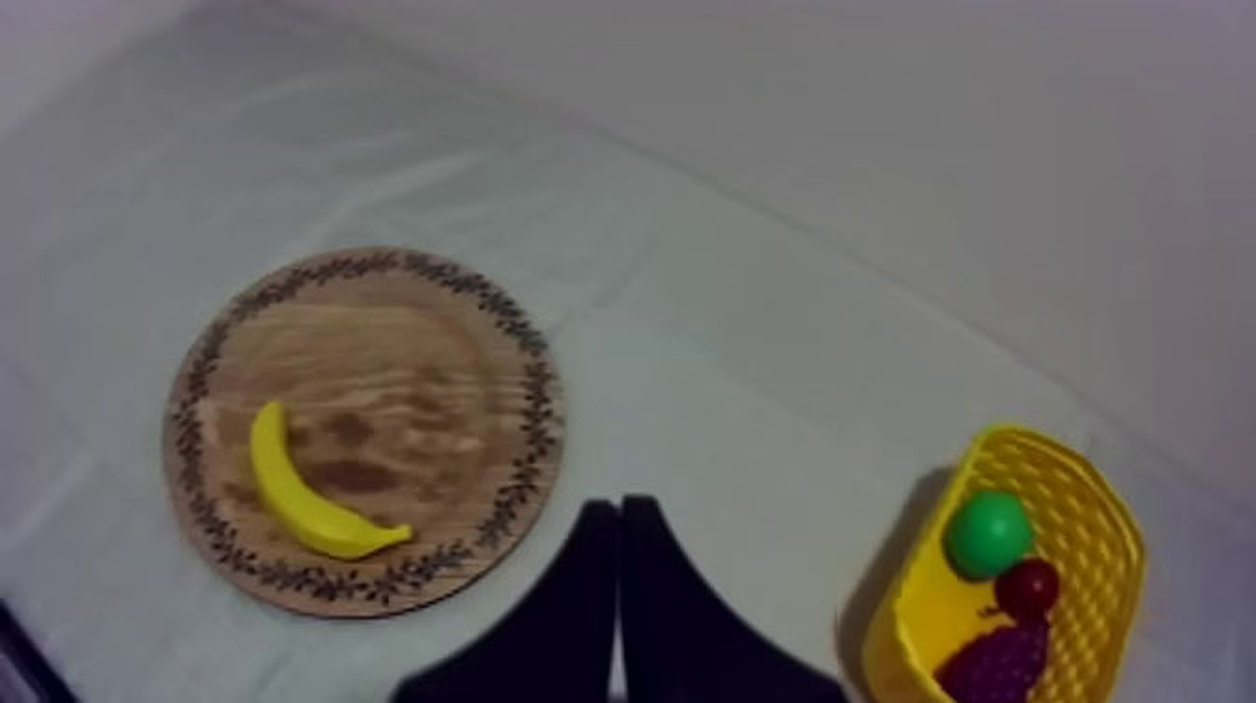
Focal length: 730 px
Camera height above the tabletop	46 centimetres.
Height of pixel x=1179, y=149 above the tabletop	25 centimetres.
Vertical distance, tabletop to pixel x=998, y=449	8 centimetres.
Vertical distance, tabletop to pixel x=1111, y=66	27 centimetres.
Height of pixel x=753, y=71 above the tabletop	12 centimetres.
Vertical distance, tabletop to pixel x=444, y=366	0 centimetres.
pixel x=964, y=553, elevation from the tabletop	3 centimetres.
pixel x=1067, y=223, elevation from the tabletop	14 centimetres.
